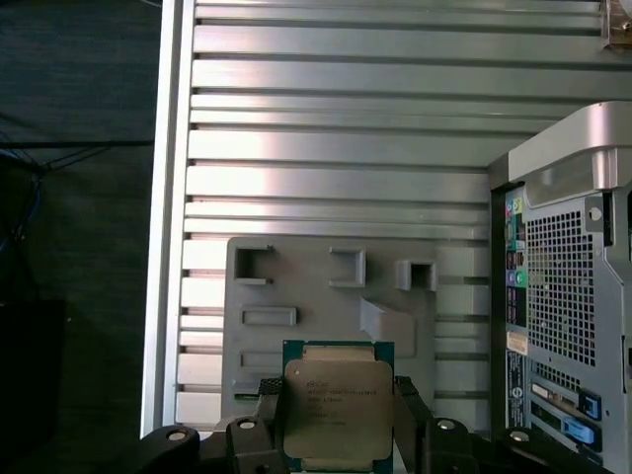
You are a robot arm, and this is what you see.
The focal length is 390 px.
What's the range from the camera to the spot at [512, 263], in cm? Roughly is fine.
Depth: 38 cm.
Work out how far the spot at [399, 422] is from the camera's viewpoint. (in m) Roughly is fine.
Depth: 0.14 m.
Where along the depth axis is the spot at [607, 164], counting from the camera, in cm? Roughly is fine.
26 cm, roughly.
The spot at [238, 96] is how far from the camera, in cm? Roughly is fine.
Roughly 43 cm.
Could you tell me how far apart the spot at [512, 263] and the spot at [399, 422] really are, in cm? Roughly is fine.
It's about 30 cm.
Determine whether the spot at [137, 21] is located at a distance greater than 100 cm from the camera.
Yes
